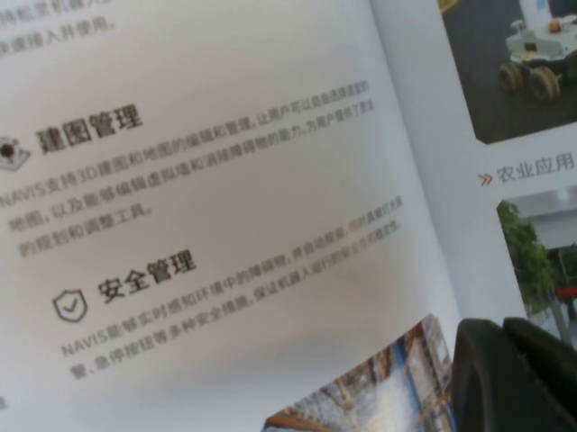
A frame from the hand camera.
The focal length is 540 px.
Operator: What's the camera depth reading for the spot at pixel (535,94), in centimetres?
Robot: About 13.4 centimetres.
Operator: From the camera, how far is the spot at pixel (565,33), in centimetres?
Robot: About 12.8 centimetres.
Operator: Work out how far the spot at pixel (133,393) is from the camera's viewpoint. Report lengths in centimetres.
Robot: About 11.2 centimetres.
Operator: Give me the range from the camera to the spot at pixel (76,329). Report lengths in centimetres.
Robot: About 10.8 centimetres.
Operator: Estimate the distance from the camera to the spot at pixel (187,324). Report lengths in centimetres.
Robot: About 11.4 centimetres.
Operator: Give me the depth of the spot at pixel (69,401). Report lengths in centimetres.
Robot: About 10.8 centimetres.
